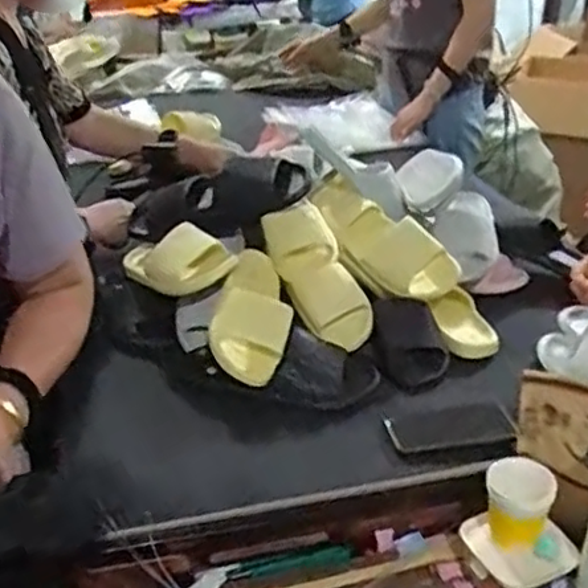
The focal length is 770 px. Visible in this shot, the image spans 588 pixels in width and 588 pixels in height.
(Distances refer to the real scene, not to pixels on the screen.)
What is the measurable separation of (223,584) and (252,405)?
232mm

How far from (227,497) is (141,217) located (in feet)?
1.69

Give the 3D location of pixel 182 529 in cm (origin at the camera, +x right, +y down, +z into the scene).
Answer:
(-12.6, 26.5, 85.3)

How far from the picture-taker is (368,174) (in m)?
1.25

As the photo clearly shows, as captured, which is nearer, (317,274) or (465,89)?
(317,274)

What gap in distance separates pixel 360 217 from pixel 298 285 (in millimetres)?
171

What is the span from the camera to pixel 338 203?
4.035 feet

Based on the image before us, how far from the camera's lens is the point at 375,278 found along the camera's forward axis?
114.4 cm

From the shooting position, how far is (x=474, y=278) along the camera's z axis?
4.042ft

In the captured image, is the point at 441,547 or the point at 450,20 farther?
the point at 450,20

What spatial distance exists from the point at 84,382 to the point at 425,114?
3.848ft

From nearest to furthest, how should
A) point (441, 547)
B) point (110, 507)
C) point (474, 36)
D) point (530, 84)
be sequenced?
1. point (110, 507)
2. point (441, 547)
3. point (474, 36)
4. point (530, 84)

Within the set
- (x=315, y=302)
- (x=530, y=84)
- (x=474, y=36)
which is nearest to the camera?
(x=315, y=302)

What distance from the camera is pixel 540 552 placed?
2.835 ft

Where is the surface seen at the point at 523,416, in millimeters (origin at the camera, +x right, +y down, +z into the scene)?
(267, 143, 907)

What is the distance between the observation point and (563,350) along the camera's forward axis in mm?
1091

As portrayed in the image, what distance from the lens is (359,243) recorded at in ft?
3.91

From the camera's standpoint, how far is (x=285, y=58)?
7.455 feet

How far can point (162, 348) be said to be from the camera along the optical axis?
3.608 feet

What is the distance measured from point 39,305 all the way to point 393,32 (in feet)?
4.85

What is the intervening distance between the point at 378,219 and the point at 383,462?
0.41m

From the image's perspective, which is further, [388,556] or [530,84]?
[530,84]

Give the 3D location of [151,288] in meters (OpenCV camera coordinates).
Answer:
(-0.210, -0.009, 1.127)
